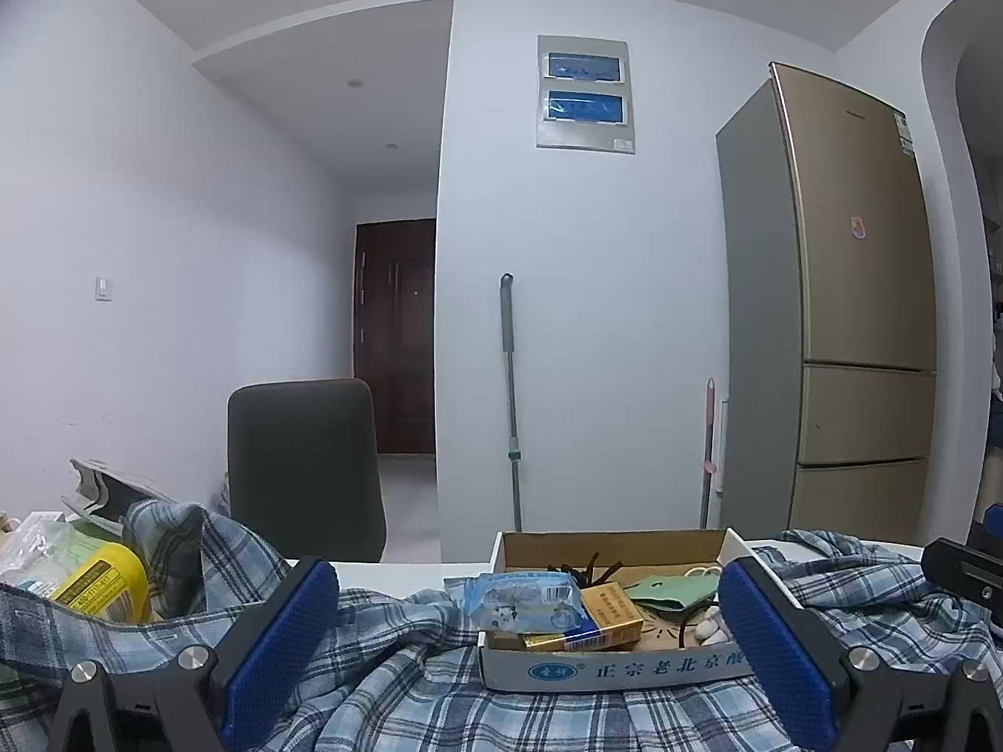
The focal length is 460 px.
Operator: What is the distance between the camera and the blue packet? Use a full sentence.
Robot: The blue packet lies at roughly 29.1 cm from the camera.
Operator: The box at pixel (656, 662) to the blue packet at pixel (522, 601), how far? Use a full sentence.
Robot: The vector from the box at pixel (656, 662) to the blue packet at pixel (522, 601) has a length of 9.9 cm.
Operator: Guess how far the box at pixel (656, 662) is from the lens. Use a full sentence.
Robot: Measured from the camera, the box at pixel (656, 662) is 26.7 cm away.
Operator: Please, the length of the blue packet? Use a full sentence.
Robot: The longest side of the blue packet is approximately 8.0 cm.
